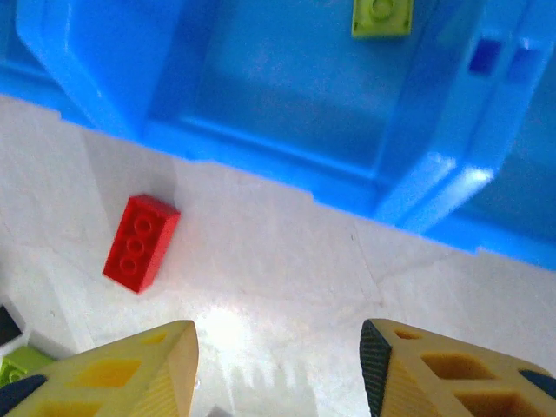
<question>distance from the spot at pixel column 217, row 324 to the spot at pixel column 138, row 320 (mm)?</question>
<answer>Just about 67 mm.</answer>
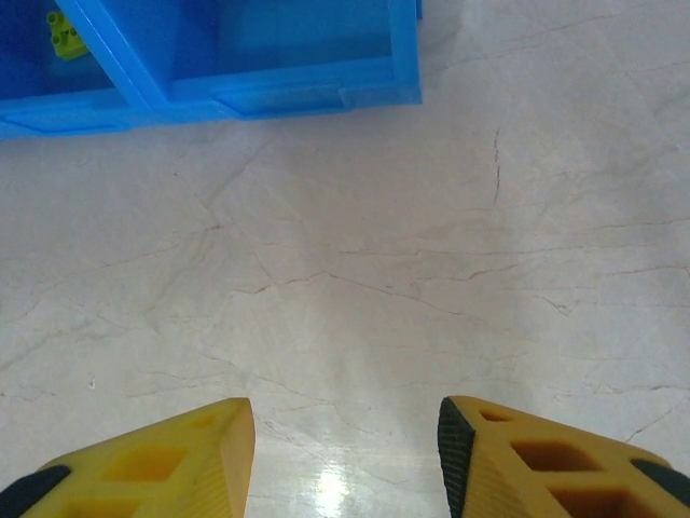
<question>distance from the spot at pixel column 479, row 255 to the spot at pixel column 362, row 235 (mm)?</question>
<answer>Just about 72 mm.</answer>
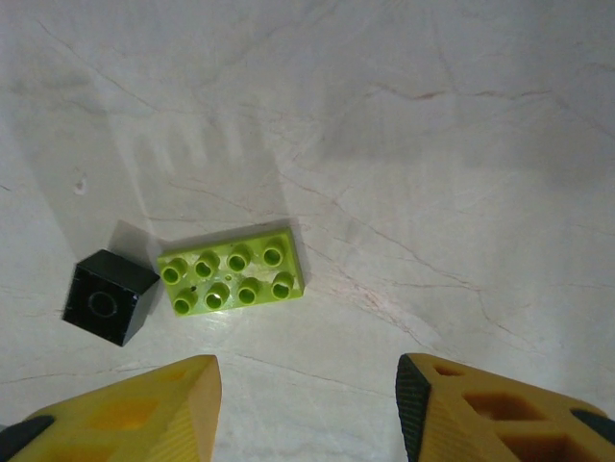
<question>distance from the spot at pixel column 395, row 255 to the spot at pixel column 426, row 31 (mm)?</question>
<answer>Just about 92 mm.</answer>
